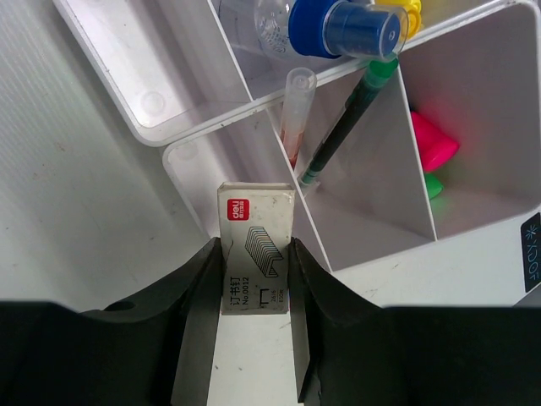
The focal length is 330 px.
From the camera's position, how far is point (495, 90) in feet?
0.486

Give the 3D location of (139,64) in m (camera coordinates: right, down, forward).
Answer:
(-0.077, -0.084, 0.192)

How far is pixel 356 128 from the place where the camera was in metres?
0.173

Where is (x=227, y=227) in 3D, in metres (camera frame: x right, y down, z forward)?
(-0.017, 0.007, 0.130)

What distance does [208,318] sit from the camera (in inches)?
4.22

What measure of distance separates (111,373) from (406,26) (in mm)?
131

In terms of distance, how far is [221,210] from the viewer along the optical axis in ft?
0.420

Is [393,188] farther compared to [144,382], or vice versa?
[393,188]

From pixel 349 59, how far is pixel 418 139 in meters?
0.075

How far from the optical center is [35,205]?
0.195 m

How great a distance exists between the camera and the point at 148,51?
0.630 feet

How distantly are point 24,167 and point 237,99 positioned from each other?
0.137 meters

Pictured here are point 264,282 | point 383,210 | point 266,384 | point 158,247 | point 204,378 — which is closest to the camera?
point 204,378

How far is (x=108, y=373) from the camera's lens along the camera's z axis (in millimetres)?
50

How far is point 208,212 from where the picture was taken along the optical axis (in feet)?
0.761

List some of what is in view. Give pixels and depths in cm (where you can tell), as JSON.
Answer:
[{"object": "pink-tipped highlighter", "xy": [433, 139], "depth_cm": 17.9}, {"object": "thin red pen", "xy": [296, 110], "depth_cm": 13.0}, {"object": "green-black pen", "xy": [346, 123], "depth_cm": 15.4}, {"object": "blue-capped clear bottle", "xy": [338, 27]}, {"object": "small white staple box", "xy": [256, 245], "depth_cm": 13.3}, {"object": "white tray", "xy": [144, 76], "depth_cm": 19.4}]

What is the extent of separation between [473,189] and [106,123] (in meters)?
0.215

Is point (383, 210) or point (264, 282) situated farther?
point (383, 210)
